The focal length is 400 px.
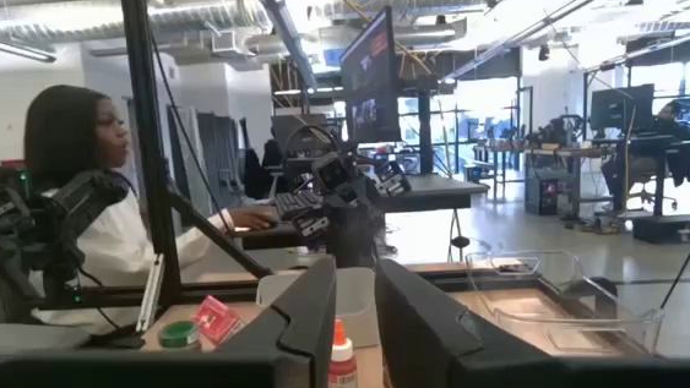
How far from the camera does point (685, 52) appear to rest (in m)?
4.42

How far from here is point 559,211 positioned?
4.57m

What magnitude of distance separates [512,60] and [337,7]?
224.8 centimetres

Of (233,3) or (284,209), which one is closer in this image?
(284,209)

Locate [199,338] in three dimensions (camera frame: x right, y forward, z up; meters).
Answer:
(-0.170, 0.450, -0.168)

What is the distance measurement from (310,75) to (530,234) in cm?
299.1

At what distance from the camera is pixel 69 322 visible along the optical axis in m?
0.74

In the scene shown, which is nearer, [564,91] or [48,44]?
[48,44]

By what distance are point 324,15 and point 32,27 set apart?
2883 mm

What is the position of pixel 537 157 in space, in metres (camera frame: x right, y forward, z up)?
(2.242, 4.772, 0.427)

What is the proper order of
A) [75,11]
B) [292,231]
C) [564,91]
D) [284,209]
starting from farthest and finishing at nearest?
[564,91] → [75,11] → [284,209] → [292,231]

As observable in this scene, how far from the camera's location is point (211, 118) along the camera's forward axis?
4832 mm

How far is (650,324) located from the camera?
1.355 ft

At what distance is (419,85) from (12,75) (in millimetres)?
4878

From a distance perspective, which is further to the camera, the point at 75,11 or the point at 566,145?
the point at 566,145

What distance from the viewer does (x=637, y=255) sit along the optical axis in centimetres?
341.2

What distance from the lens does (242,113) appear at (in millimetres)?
4937

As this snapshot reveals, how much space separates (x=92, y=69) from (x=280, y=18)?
8.093ft

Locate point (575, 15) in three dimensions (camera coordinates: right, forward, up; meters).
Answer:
(2.623, 4.704, 2.040)

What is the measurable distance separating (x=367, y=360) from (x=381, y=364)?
0.074 ft

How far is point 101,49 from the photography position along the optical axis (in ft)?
15.06

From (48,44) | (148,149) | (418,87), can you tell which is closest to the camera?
(148,149)

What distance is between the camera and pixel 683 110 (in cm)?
430.8
